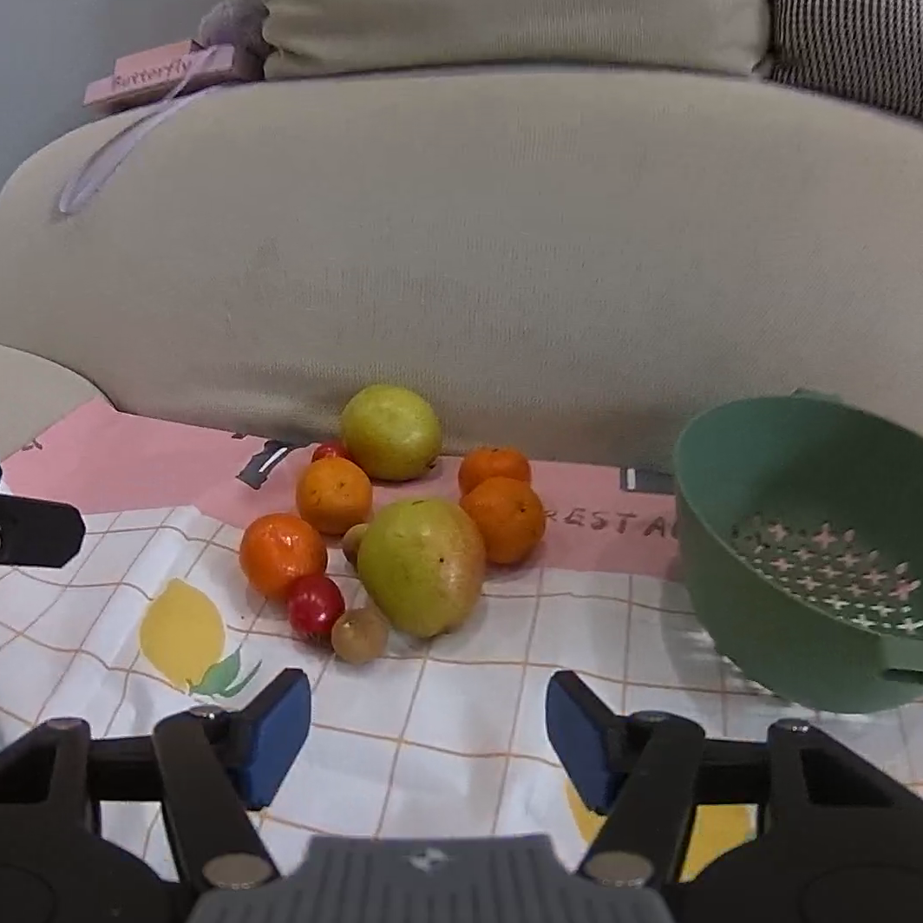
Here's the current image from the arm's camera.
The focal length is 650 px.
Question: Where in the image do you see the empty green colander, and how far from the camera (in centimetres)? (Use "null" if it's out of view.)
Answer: (848, 540), 35 cm

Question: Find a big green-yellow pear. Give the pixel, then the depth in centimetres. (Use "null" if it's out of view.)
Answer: (421, 564), 31 cm

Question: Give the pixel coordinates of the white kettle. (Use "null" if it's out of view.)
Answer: null

